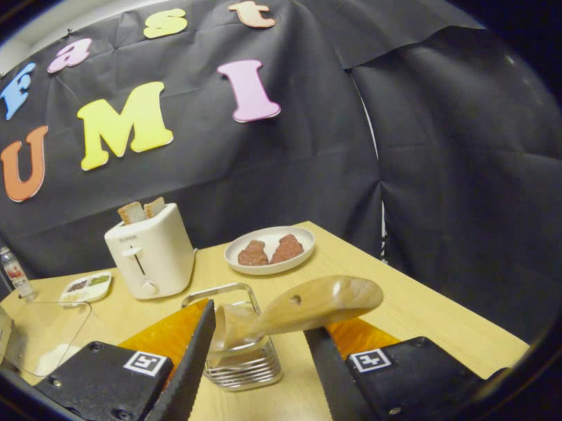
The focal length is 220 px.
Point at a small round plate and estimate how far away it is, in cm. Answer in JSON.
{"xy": [272, 234], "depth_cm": 54.1}
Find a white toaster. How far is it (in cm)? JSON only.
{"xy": [149, 243], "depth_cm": 33.8}
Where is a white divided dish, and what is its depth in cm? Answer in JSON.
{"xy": [88, 292], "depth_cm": 38.4}
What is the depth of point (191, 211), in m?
0.691
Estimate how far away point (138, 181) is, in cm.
64.9
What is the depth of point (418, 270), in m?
0.682
